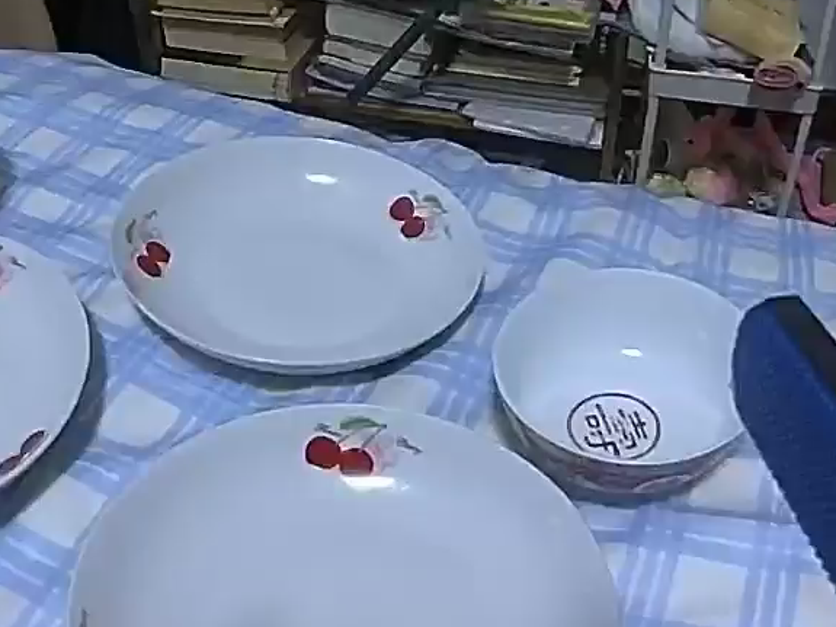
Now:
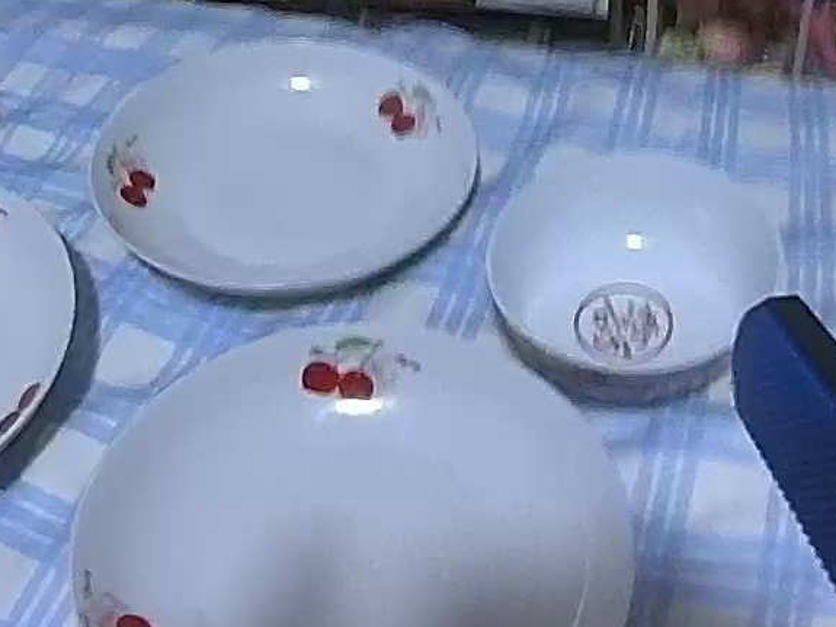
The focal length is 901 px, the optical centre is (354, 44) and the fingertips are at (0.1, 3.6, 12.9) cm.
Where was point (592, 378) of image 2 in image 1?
[585, 471]
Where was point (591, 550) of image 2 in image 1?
out of view
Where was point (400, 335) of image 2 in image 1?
[403, 420]
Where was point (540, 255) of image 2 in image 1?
[539, 358]
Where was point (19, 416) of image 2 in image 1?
[21, 461]
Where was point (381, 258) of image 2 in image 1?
[388, 348]
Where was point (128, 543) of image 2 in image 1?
[125, 590]
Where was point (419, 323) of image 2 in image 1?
[421, 411]
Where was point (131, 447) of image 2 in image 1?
[134, 500]
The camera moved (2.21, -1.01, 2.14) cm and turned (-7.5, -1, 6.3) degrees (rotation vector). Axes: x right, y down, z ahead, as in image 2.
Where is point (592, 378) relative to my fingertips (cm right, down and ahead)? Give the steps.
Same point in image 1: (585, 471)
Lens distortion: too large to triangulate
Depth ≈ 28.9 cm
Right of the camera ≈ 8.2 cm
Down from the camera ≈ 11.6 cm
From the fingertips = (right, down, depth) - fingertips = (8.2, 11.6, 28.9) - (0.1, 3.6, 12.9) = (8.1, 8.0, 16.0) cm
Would closing now pinch that exact spot? no
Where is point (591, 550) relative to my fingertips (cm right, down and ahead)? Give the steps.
Same point in image 1: out of view, so can't triangulate
Depth ≈ 26.4 cm
Right of the camera ≈ 8.1 cm
Down from the camera ≈ 17.2 cm
From the fingertips = (right, down, depth) - fingertips = (8.1, 17.2, 26.4) - (0.1, 3.6, 12.9) = (8.0, 13.6, 13.5) cm
Would closing now pinch that exact spot? no
